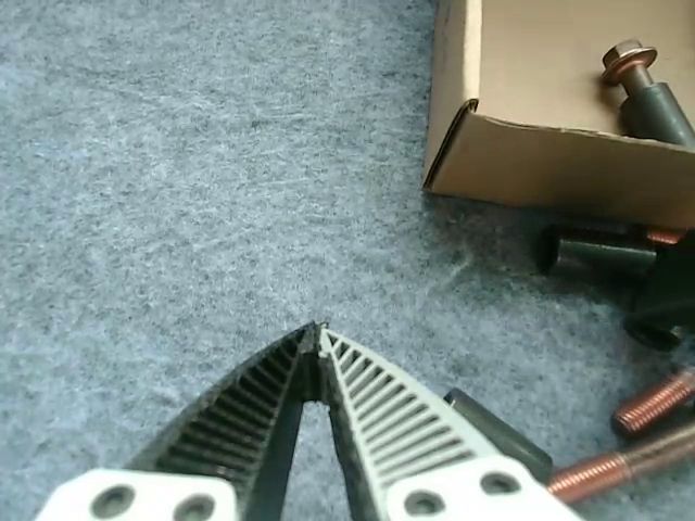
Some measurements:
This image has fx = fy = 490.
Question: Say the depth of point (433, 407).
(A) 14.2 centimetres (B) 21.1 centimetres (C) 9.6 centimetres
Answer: C

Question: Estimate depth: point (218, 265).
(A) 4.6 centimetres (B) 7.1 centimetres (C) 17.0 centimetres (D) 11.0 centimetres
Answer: C

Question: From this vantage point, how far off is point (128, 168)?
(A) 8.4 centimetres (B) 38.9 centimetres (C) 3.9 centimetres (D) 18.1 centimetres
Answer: D

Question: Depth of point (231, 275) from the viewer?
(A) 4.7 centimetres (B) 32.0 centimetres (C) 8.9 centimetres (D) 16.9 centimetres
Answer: D

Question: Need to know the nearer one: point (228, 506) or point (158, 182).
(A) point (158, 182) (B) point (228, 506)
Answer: B

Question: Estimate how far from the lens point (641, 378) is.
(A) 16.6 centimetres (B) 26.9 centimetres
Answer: A

